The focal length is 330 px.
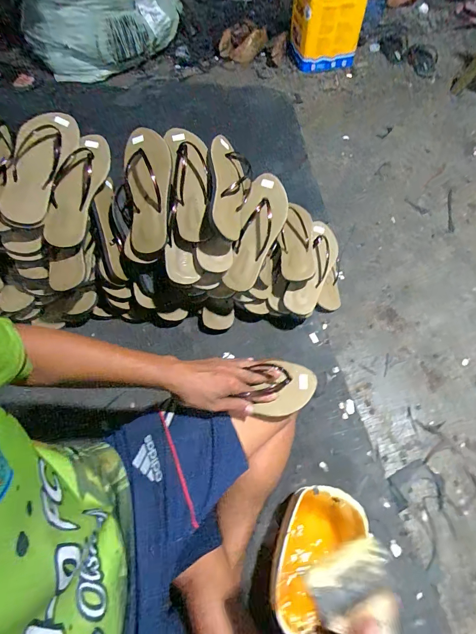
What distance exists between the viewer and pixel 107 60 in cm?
112.5

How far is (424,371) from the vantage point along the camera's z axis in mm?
758

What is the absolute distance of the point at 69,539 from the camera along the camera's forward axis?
0.295 meters

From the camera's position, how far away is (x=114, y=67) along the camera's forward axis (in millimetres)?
1166

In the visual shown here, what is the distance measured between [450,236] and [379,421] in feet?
2.080

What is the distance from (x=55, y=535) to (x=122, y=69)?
1414mm

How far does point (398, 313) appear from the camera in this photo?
829mm

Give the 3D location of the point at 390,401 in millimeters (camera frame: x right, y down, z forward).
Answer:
(331, 184, 720)

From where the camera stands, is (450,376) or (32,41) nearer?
(450,376)

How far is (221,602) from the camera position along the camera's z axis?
1.519 ft

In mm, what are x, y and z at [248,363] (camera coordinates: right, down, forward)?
(17, 77, 544)

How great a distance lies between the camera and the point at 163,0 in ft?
3.751

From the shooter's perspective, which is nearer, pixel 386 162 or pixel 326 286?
pixel 326 286

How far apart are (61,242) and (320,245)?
0.537 m

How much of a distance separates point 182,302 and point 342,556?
53.4cm

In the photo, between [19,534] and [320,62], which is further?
[320,62]

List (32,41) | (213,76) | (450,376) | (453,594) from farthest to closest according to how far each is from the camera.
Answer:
(213,76) → (32,41) → (450,376) → (453,594)

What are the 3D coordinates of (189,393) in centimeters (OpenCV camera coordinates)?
(-7.1, 11.1, 48.5)

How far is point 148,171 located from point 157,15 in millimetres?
956

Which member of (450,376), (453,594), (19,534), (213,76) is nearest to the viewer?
(19,534)

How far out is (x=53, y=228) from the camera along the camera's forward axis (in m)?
0.606

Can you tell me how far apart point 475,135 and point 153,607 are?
61.91 inches

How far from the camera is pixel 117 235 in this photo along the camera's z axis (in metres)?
0.664
